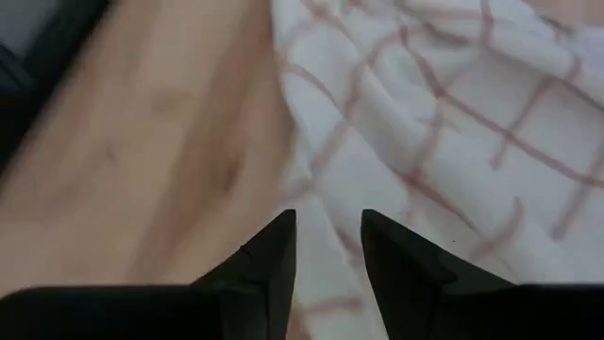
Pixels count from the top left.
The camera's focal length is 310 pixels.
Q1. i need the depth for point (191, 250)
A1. Around 197 millimetres

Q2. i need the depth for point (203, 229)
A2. Around 202 millimetres

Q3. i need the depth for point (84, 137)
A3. Around 224 millimetres

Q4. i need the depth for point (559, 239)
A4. Around 197 millimetres

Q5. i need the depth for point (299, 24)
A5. Around 262 millimetres

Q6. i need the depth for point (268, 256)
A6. Around 69 millimetres

